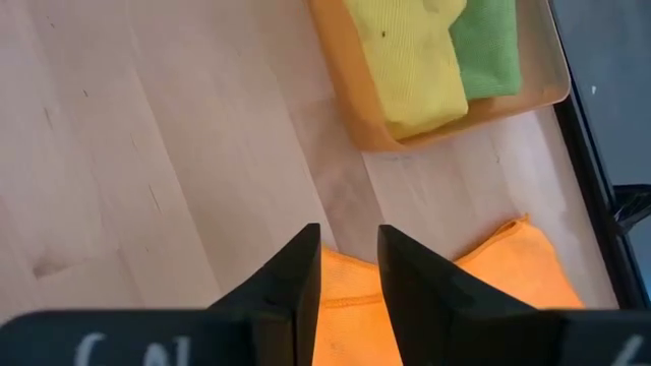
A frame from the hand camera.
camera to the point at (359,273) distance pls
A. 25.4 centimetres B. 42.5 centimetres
A. 25.4 centimetres
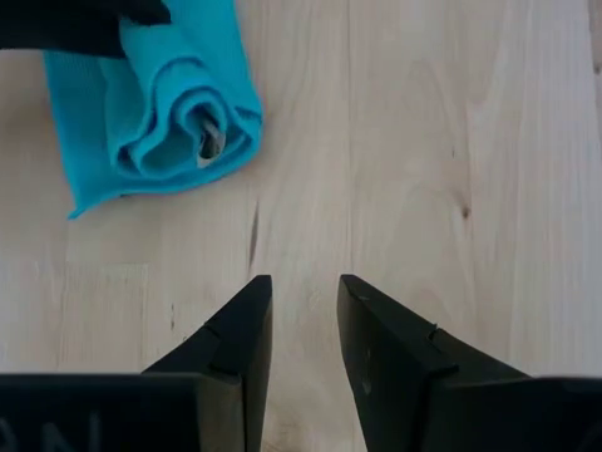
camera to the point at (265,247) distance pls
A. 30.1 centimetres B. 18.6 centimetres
B. 18.6 centimetres
